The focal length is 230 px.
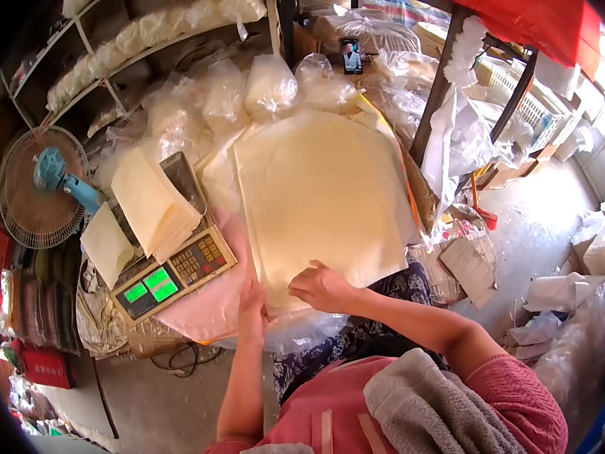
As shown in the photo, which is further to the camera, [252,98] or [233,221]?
[252,98]

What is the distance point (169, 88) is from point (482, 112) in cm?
134.8

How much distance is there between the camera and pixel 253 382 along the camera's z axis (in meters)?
0.34

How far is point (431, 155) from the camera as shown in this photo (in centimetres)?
45.0

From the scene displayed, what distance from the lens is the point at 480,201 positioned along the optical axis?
126.1 cm

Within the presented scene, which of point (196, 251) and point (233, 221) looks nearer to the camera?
point (196, 251)

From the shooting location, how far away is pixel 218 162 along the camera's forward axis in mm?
624

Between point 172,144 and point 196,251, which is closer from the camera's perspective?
point 196,251

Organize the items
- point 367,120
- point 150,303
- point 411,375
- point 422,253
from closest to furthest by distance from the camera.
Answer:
point 411,375 → point 150,303 → point 367,120 → point 422,253

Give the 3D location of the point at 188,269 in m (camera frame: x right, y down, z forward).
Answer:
(-0.247, 0.090, 0.457)

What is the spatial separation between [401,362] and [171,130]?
31.36 inches

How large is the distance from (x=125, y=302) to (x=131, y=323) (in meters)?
0.06

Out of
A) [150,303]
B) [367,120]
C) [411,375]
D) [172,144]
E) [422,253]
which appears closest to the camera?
[411,375]

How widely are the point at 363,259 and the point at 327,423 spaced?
34.4 cm

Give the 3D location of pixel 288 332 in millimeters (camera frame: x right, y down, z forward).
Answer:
(-32, 226, 467)

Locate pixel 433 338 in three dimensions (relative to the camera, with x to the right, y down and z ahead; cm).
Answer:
(20.0, 17.3, 28.9)

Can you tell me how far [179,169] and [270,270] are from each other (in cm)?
33.5

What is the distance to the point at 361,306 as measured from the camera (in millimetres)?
346

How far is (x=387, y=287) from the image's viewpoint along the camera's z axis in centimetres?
57.1

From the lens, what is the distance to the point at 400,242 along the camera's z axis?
506 mm

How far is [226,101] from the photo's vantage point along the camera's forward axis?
0.61 metres

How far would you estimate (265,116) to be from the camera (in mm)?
651

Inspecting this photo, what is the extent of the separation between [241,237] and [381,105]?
22.55 inches
